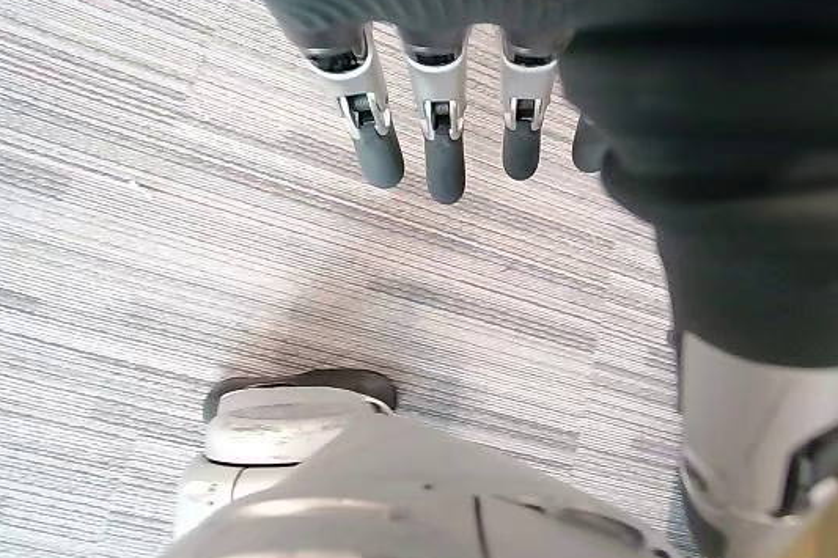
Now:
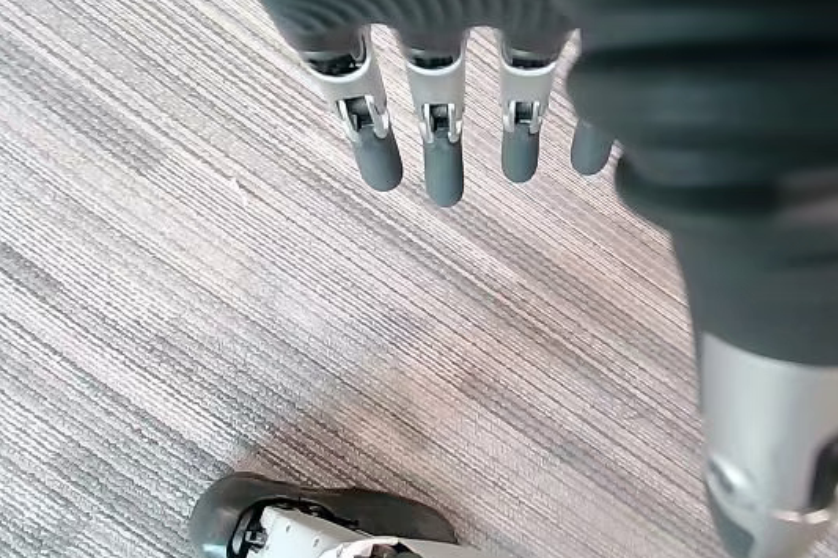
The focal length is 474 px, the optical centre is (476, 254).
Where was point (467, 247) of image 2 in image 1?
[340, 181]
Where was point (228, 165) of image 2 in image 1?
[124, 171]
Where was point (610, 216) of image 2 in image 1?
hidden
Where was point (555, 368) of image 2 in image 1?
[432, 252]
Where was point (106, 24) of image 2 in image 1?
out of view
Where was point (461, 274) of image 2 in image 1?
[341, 203]
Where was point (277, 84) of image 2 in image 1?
[135, 89]
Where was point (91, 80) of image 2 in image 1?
out of view
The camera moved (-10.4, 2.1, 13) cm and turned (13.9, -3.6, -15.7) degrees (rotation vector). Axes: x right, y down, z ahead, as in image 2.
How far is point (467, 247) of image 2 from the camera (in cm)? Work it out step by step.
Match in image 1: (340, 181)
Lens distortion: small
Without the rotation = (340, 181) rotated by (-13.9, 3.6, 15.7) degrees = (382, 266)
Disparity in x = 382 - 467 = -85 px
Pixels from centre = 382 - 476 = -94 px
Depth = (focal length × move right - pixels from centre × move ahead) / disparity = (474 × (-10.4) - (-94) × 13) / (-85) = (-4929.6 - (-1222)) / (-85) = -3707.6 / (-85) = 43.6 cm
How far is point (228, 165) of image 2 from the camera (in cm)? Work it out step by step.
Match in image 1: (124, 171)
Lens distortion: small
Without the rotation = (124, 171) rotated by (-13.9, 3.6, 15.7) degrees = (196, 205)
Disparity in y = 205 - 165 = 40 px
Pixels from centre = 205 - 254 = -49 px
Depth = (focal length × move down - pixels from centre × move ahead) / disparity = (474 × 2.1 - (-49) × 13) / 40 = (995.4 - (-637)) / 40 = 1632.4 / 40 = 40.8 cm
